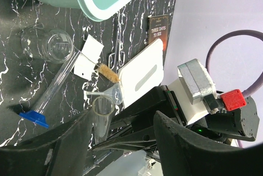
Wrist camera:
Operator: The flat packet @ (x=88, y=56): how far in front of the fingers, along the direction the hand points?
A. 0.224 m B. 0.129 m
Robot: A.
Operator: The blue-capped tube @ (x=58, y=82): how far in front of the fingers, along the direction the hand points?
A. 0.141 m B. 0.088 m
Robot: A.
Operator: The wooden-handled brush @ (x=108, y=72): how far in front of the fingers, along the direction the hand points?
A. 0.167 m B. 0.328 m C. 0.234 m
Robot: C.
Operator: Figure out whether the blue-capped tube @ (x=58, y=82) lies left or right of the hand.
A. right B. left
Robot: B.
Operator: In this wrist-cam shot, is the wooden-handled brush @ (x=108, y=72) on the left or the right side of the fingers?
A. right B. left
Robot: B.
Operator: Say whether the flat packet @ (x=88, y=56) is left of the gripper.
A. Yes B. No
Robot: A.
